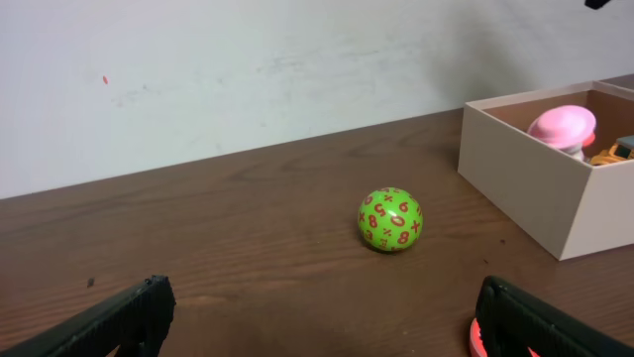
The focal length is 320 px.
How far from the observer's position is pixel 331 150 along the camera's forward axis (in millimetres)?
571

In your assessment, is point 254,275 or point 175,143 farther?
point 175,143

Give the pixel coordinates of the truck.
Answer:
(614, 152)

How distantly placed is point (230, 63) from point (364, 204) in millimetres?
354

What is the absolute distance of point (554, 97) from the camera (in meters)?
0.427

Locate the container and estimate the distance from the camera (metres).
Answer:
[525,188], 0.328 metres

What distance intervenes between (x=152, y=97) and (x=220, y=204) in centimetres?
23.1

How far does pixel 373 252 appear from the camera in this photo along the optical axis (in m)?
0.346

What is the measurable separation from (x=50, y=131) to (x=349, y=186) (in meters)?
0.501

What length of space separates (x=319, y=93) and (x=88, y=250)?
1.393 ft

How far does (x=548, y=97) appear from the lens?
0.426 metres

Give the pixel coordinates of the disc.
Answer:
[476, 335]

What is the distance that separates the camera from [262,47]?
1.735 ft

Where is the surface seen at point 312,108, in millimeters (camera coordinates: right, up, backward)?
(-13, 131, -597)

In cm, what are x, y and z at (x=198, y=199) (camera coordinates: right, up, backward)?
(-18.2, -3.1, -48.3)

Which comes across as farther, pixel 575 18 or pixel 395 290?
pixel 575 18

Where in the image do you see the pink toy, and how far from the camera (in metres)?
[562,126], 0.326 metres

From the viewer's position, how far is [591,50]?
2.148ft

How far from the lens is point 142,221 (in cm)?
45.0

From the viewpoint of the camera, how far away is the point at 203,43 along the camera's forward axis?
1.669 feet

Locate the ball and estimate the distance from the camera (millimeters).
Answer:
[388, 220], 309 millimeters
